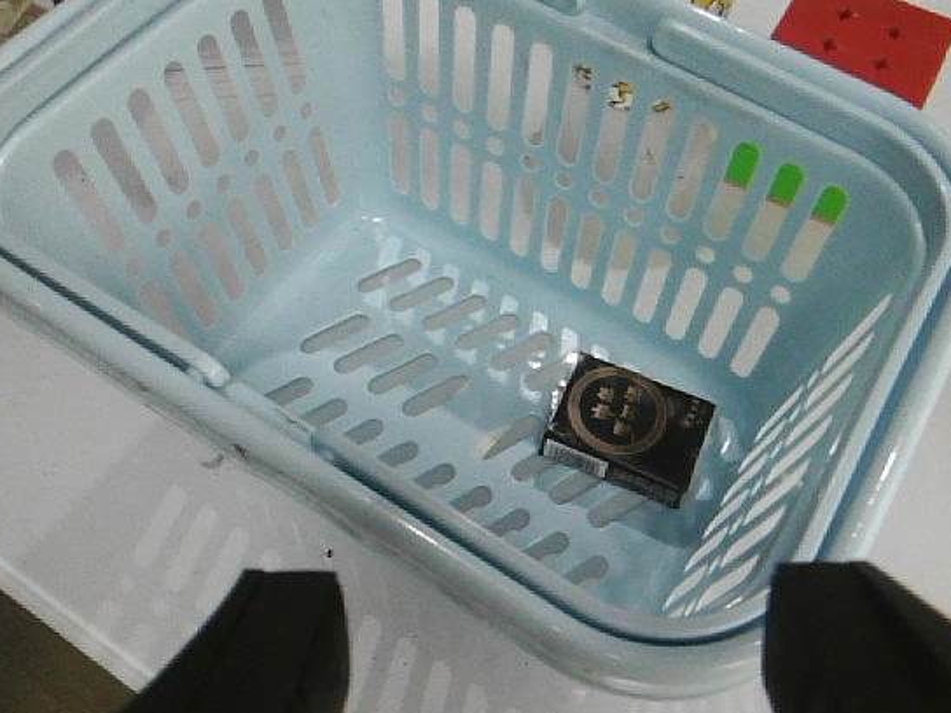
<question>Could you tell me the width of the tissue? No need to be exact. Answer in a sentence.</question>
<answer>It's about 7 centimeters across.</answer>
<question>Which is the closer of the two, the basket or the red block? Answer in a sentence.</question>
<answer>I'd say the basket.</answer>
